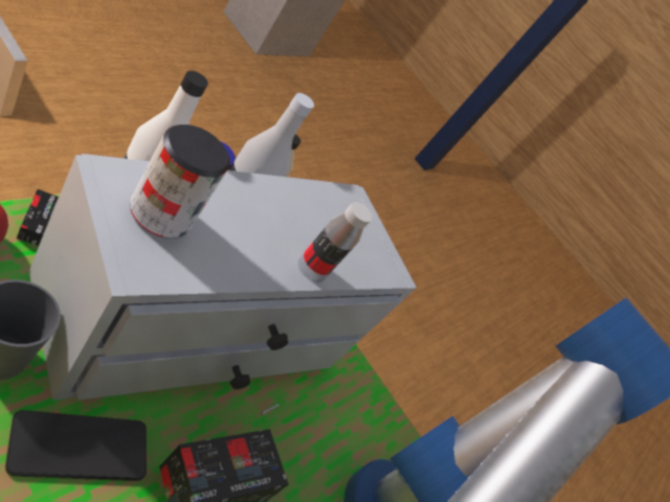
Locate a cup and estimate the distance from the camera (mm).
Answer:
(14, 323), 750 mm

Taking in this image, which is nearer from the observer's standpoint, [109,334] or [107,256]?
[107,256]

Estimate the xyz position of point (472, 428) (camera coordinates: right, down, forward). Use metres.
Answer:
(0.170, 0.220, 0.790)

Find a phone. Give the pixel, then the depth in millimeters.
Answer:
(75, 447), 721 millimeters

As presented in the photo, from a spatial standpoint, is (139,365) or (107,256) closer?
(107,256)

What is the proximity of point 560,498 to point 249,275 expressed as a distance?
1.995 meters

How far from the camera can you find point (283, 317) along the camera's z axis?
0.780 meters

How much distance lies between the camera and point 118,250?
2.142 feet

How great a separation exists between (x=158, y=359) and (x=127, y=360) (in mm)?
38

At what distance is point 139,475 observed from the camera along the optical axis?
742 mm

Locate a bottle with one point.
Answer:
(334, 243)

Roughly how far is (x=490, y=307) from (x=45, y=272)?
230.4cm

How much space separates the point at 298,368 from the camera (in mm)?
952

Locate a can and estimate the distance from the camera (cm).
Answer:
(179,181), 63.6 cm

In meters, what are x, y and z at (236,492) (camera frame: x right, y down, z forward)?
(-0.115, 0.280, 0.732)

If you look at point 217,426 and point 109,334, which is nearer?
point 109,334

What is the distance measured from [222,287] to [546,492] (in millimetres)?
413

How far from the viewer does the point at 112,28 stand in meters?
2.570

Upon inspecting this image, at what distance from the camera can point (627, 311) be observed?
0.729 meters

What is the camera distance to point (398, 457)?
0.806 meters

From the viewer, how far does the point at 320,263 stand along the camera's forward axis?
0.768 metres
